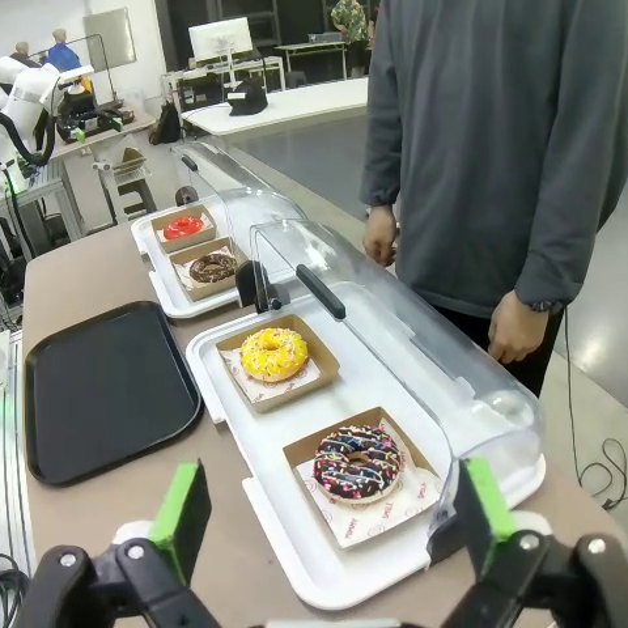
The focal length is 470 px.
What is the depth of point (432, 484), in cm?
45.8
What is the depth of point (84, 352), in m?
0.730
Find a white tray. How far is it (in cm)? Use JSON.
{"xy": [334, 578], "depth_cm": 39.8}
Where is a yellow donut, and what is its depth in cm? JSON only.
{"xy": [274, 352], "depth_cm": 62.3}
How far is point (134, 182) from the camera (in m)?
2.769
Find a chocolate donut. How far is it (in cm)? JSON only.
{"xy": [357, 463], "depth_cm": 48.9}
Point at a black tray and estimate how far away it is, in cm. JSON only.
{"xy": [110, 386], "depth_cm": 66.0}
